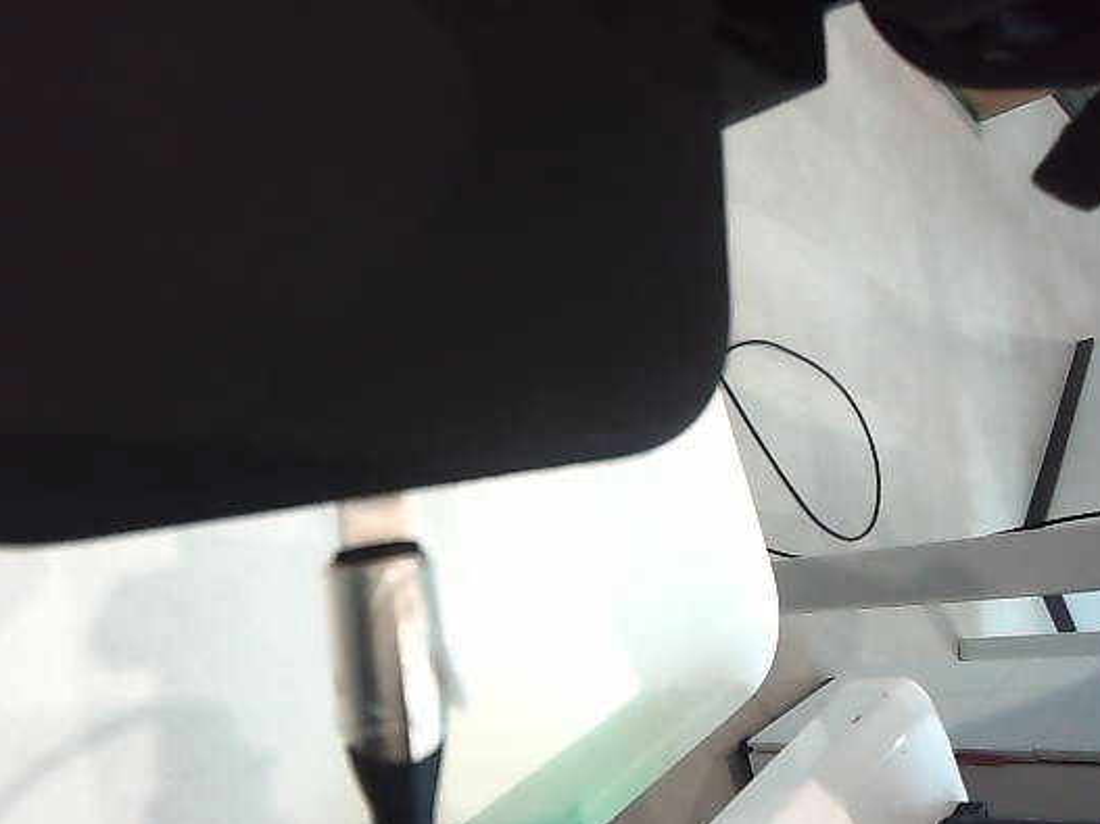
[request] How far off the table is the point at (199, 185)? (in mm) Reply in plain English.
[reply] It's 188 mm up.
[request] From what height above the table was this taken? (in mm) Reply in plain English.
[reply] The camera is at 248 mm.
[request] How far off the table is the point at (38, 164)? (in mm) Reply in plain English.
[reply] It's 185 mm up.
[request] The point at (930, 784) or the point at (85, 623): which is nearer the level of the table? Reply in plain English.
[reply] The point at (85, 623) is lower.
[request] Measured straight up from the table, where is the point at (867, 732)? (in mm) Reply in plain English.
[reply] Its height is 65 mm.
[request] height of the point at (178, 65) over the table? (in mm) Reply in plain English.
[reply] Its height is 189 mm.
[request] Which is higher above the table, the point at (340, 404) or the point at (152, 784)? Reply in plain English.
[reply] It's the point at (340, 404).
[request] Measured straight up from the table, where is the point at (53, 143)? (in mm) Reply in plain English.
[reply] Its height is 186 mm.
